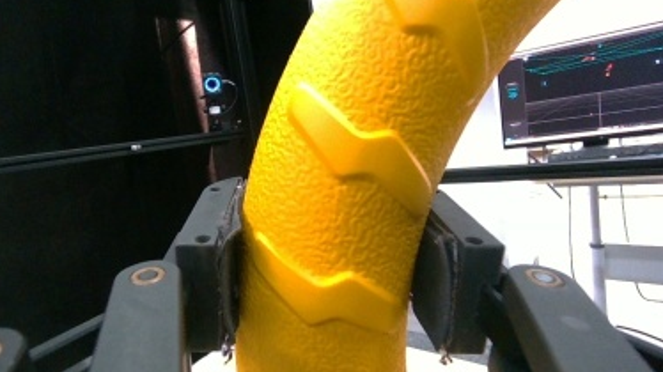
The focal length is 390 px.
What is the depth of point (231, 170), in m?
1.581
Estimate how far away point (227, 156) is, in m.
1.573
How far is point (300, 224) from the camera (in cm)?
7.4
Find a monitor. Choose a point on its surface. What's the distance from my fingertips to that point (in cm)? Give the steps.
Where the fingertips would meet: pixel (318, 210), depth ≈ 11.2 cm
Monitor: pixel (582, 85), depth ≈ 132.6 cm
Forward = object depth - fingertip depth = 132.6 - 11.2 = 121.4 cm
Right of the fingertips ≈ 101.1 cm
Down from the fingertips ≈ -35.9 cm
Total distance = sqrt(forward^2 + right^2 + down^2) = sqrt(121.4^2 + 101.1^2 + (-35.9)^2) = 162.0 cm
